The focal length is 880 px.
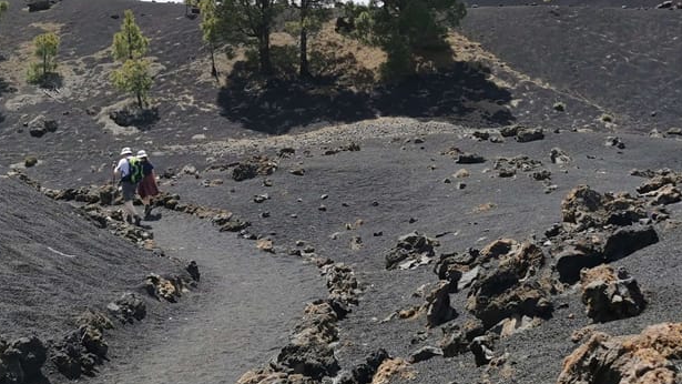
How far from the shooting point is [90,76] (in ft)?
181

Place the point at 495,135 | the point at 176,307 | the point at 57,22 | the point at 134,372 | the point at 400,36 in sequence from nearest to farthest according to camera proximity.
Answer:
1. the point at 134,372
2. the point at 176,307
3. the point at 495,135
4. the point at 400,36
5. the point at 57,22

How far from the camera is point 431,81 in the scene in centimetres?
5008

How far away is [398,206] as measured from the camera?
92.7 ft

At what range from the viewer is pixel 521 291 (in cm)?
1275

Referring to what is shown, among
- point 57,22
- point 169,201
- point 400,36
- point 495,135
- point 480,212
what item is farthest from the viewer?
point 57,22

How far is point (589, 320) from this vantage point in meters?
11.3

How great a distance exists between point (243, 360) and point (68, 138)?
33528 mm

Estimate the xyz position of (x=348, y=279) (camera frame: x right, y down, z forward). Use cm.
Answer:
(21, 205, 2121)

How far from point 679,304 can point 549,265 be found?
4218 millimetres

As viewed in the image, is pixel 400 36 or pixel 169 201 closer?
pixel 169 201

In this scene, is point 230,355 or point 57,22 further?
point 57,22

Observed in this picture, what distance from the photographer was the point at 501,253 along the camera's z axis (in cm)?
1784

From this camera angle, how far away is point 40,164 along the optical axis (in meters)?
42.3

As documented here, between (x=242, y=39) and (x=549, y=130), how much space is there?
64.7 feet

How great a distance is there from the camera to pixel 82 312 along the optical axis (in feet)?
56.3

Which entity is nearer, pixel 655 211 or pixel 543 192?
pixel 655 211

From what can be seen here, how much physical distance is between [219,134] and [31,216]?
2453 cm

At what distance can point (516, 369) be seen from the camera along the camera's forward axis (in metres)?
10.5

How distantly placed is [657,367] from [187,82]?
154 ft

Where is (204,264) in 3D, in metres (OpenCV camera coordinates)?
(-3.59, 1.91, 24.36)

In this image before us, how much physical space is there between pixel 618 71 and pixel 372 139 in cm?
1761

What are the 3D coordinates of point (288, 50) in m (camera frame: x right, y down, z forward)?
(-3.18, -8.74, 54.70)
